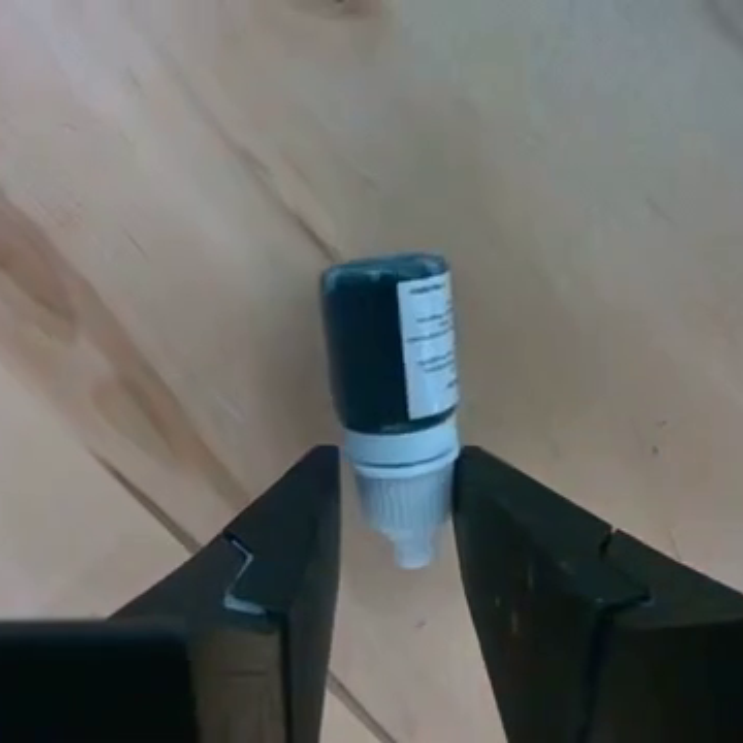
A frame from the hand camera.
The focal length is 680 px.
Would you say the small bottle at (386, 306) is wider than 40 mm? Reply YES or NO. -> NO
the depth at the small bottle at (386, 306)? A rough figure will do. Answer in a sentence. -> The camera sees the small bottle at (386, 306) at a depth of 92 mm.
